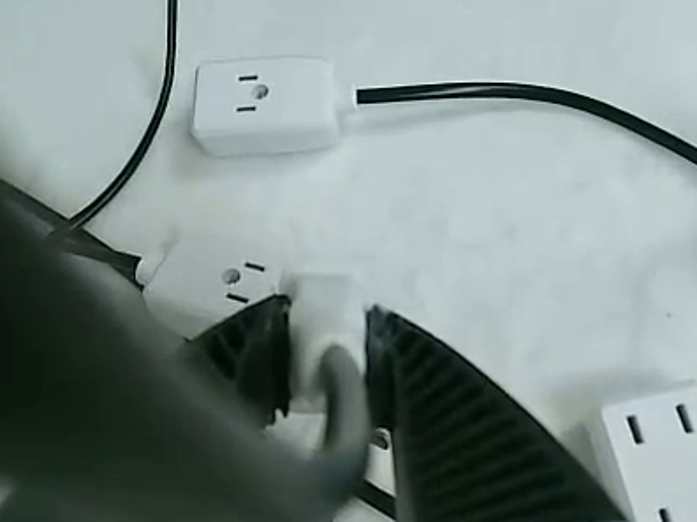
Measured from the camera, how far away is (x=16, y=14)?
0.342m

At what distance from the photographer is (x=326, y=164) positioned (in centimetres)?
27.6

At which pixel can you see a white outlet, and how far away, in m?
(219, 283), 0.257 m

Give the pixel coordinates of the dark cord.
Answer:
(342, 408)

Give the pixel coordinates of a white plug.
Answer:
(324, 299)

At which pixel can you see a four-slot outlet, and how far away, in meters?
(676,464), 0.194 meters

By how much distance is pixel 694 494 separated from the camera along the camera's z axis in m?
0.191

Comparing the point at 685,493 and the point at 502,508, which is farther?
the point at 685,493

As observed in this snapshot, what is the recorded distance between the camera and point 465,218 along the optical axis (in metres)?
0.256

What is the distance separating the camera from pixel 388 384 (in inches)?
4.82

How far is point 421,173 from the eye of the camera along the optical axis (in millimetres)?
267

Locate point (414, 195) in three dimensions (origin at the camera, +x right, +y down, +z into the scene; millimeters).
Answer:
(22, -22, 264)

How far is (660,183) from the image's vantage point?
247 millimetres

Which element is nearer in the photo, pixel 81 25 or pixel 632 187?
pixel 632 187

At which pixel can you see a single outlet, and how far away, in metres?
(259,106), 0.271 metres

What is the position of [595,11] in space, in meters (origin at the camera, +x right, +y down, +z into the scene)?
(0.089, -0.090, 0.280)

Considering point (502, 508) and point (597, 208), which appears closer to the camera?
point (502, 508)

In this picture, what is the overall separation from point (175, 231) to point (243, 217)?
0.082 ft

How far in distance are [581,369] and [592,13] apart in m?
0.133

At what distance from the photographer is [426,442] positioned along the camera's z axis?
103mm

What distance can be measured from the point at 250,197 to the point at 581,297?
116mm

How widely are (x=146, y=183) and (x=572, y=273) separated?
153 mm
